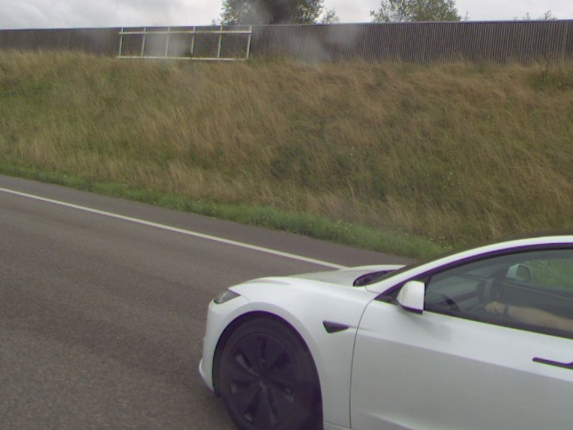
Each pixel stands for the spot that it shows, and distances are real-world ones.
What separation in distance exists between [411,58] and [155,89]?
42.7 feet

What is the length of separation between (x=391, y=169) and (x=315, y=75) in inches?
364

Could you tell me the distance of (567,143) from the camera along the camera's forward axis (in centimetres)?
1788

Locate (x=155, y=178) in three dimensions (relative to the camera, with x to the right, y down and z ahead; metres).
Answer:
(-4.79, -1.32, 22.82)

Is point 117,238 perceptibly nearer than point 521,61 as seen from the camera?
Yes

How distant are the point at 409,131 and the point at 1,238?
14.8 m

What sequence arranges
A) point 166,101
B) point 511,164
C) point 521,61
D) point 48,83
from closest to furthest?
point 511,164 → point 521,61 → point 166,101 → point 48,83

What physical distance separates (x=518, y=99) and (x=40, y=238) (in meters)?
16.5

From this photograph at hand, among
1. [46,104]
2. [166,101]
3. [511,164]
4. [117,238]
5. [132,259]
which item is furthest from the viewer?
[46,104]

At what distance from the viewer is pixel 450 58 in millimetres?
25381

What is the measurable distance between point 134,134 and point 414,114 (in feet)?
40.1

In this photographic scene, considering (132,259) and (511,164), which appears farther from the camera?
(511,164)

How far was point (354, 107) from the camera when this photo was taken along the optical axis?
75.6ft

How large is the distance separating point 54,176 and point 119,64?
12.7 meters

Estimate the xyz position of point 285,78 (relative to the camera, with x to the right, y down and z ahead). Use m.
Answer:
(-0.04, -5.94, 27.18)

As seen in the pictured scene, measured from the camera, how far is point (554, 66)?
2112 cm

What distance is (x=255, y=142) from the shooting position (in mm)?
22790

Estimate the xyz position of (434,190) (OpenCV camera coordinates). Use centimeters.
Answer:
(444, -69, 1781)

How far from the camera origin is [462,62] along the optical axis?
2373 cm

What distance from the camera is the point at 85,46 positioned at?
40201 mm

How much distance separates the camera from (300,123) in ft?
76.8

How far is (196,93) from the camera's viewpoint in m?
28.5

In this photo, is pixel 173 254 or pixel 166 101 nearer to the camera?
pixel 173 254
